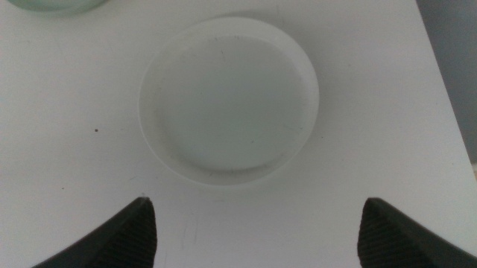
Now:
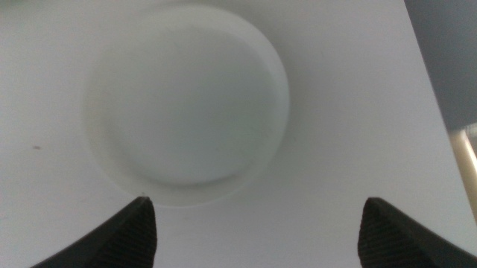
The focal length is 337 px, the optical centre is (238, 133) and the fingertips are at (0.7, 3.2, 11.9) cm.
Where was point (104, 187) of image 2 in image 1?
[152, 168]
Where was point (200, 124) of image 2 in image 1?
[238, 119]
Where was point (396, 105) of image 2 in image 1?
[416, 110]
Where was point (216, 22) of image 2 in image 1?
[257, 33]
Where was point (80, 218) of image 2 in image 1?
[129, 193]
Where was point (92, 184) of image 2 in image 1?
[141, 165]
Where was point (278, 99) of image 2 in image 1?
[309, 101]
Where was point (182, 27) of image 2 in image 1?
[228, 36]
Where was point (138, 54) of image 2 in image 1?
[188, 57]
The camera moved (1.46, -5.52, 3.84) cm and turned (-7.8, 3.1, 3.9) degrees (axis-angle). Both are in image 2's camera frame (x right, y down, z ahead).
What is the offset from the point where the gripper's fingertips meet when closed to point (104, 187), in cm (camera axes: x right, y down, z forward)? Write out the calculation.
In image 1: (152, 168)
Lens distortion: small
Without the rotation = (152, 168) rotated by (7.8, -3.1, -3.9) degrees = (134, 129)
Parallax in y = 129 - 187 = -58 px
Pixels from centre = 129 - 133 = -4 px
Depth = (focal length * move down - pixels from centre * move ahead) / parallax = (337 * (-5.52) - (-4) * 3.84) / (-58) = (-1860.24 - (-15.36)) / (-58) = -1844.88 / (-58) = 31.8 cm
Right of the camera = (x - centre x) * depth / focal length = (104 - 238) * 31.8 / 337 = -12.6 cm
Down from the camera = (y - centre y) * depth / focal length = (187 - 133) * 31.8 / 337 = 5.1 cm
From the fingertips = (right, down, depth) - fingertips = (-12.6, 5.1, 31.8) - (0.7, 3.2, 11.9) = (-13.3, 1.9, 19.9) cm
Is that point where the fingertips would close? no
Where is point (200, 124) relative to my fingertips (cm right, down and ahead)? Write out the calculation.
In image 1: (238, 119)
Lens distortion: small
Without the rotation = (238, 119) rotated by (7.8, -3.1, -3.9) degrees = (217, 73)
Parallax in y = 73 - 124 = -51 px
Pixels from centre = 73 - 133 = -60 px
Depth = (focal length * move down - pixels from centre * move ahead) / parallax = (337 * (-5.52) - (-60) * 3.84) / (-51) = (-1860.24 - (-230.4)) / (-51) = -1629.84 / (-51) = 32.0 cm
Right of the camera = (x - centre x) * depth / focal length = (200 - 238) * 32.0 / 337 = -3.6 cm
Down from the camera = (y - centre y) * depth / focal length = (124 - 133) * 32.0 / 337 = -0.9 cm
From the fingertips = (right, down, depth) - fingertips = (-3.6, -0.9, 32.0) - (0.7, 3.2, 11.9) = (-4.3, -4.1, 20.1) cm
Is that point where the fingertips would close? no
